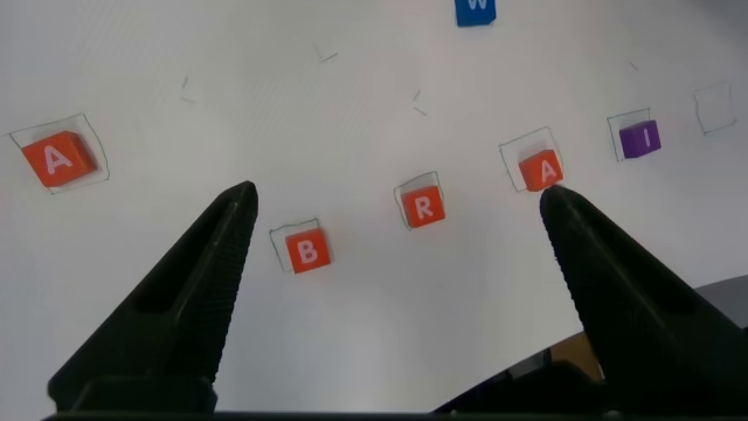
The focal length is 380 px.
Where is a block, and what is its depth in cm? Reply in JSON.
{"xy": [59, 157], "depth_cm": 25.6}
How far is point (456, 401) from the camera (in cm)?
36.9
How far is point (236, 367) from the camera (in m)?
0.306
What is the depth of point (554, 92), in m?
0.352
